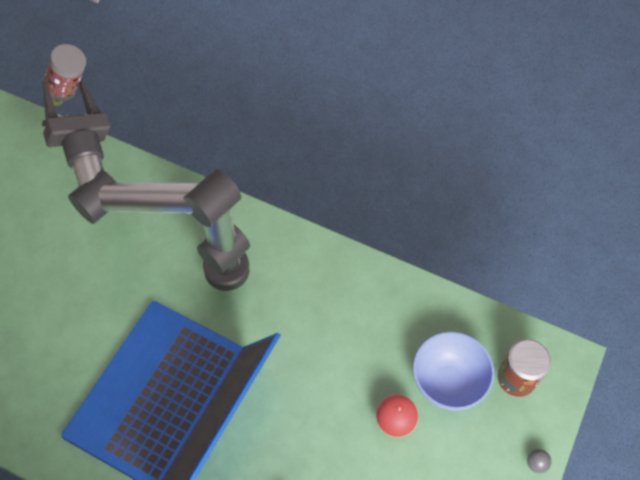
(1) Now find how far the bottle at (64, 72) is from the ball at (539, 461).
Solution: about 1.07 m
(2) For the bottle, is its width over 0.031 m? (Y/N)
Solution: Y
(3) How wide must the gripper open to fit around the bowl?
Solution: about 0.14 m
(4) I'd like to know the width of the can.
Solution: about 0.07 m
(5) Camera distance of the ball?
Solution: about 1.60 m
